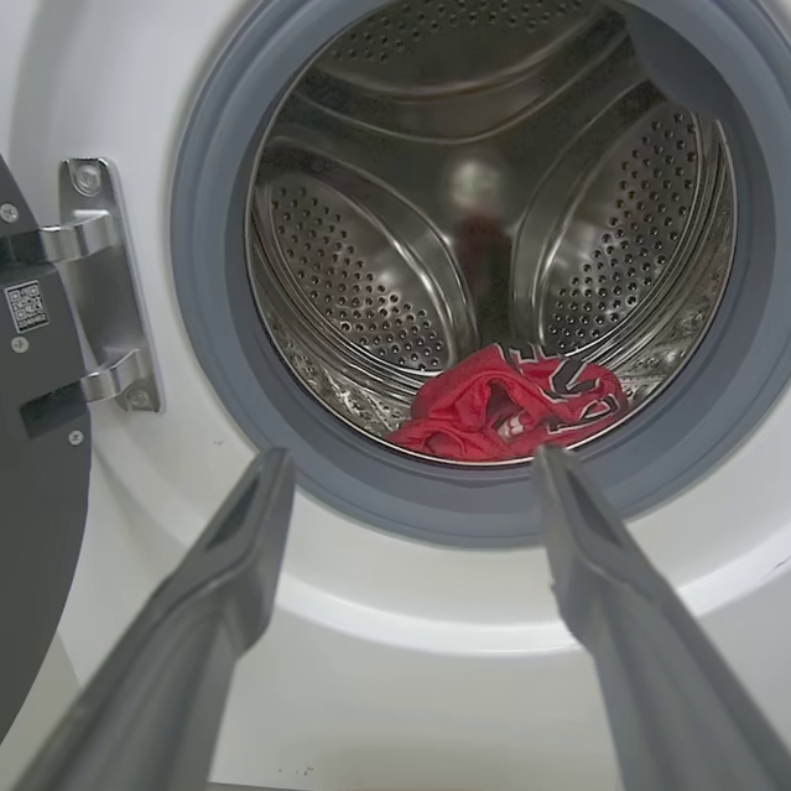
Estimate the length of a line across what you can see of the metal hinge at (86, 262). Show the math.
Actual size ≈ 12.6 cm
Edges: (65, 159), (116, 403)
Size in the image = sqrt((116 - 65)^2 + (403 - 159)^2) = 249 px
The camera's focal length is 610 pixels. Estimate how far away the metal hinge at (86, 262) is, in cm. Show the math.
Distance from the camera = focal length * actual size / size in the image = 610 * 12.6 / 249 = 30.9 cm
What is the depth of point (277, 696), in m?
0.48
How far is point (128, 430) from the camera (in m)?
0.38
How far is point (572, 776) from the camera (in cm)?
50.7
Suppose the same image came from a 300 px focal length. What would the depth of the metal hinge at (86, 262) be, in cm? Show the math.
Distance from the camera = focal length * actual size / size in the image = 300 * 12.6 / 249 = 15.2 cm
